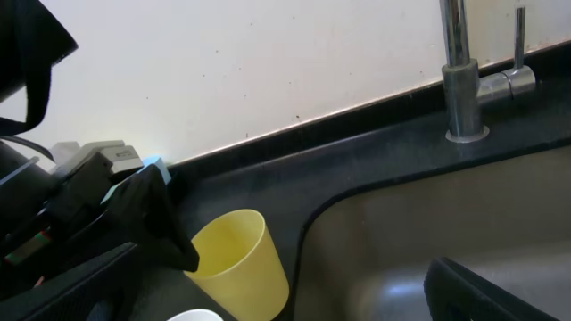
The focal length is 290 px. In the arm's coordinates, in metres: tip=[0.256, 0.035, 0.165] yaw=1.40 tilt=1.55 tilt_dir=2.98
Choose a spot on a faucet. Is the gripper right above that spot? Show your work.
Faucet: at (459, 72)
Going straight down, the gripper lands: below the image
Gap right in the image ≈ 0.177 m
Gap up in the image ≈ 0.267 m
Image right, in the arm's axes = (cos(yaw), sin(yaw)) = (cos(1.40), sin(1.40)) = (0.170, 0.985)
Image up, in the arm's axes = (-sin(yaw), cos(yaw)) = (-0.985, 0.170)
Move = gap right × image right + gap up × image up = 0.177 × (0.170, 0.985) + 0.267 × (-0.985, 0.170) = (-0.233, 0.220) m
Goal = tip + move = (0.256, 0.035) + (-0.233, 0.220) = (0.023, 0.255) m
Length of the move = √((-0.233)² + 0.220²) = 0.320 m
Lined up (within 0.02 m)? 0.320 ≥ 0.02, so no
